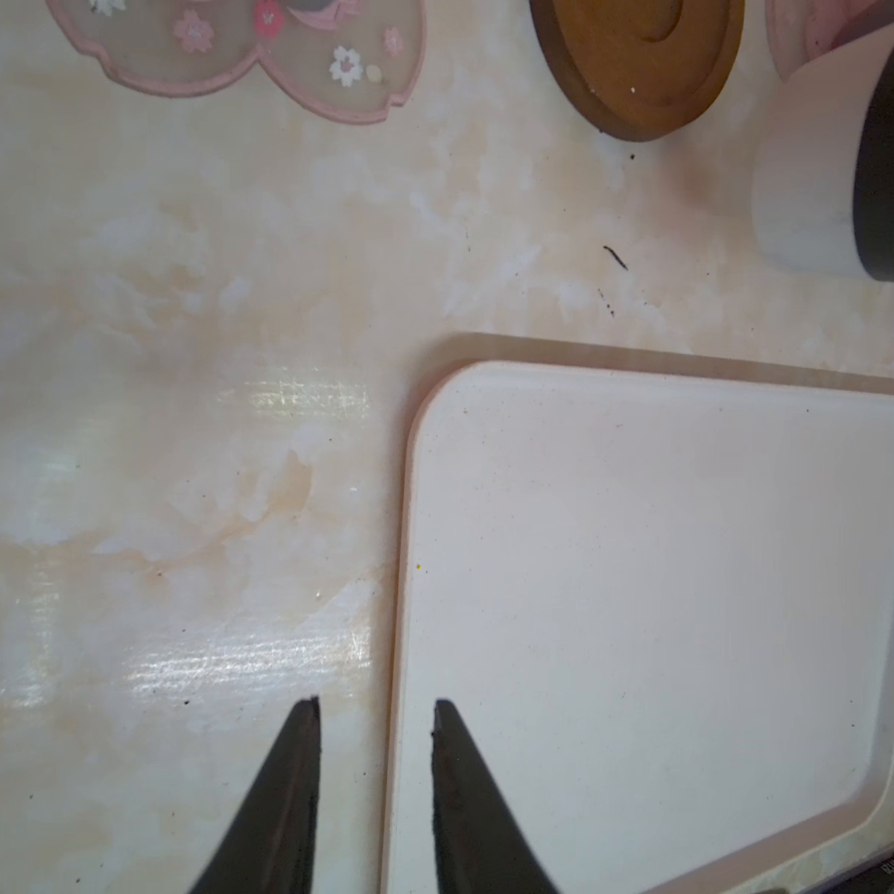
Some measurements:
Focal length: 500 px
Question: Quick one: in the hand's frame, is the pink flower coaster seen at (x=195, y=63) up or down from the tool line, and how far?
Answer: 11.5 centimetres up

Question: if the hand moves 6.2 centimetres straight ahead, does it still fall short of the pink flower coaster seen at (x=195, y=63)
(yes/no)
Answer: yes

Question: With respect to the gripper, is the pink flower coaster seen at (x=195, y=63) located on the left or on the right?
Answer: left

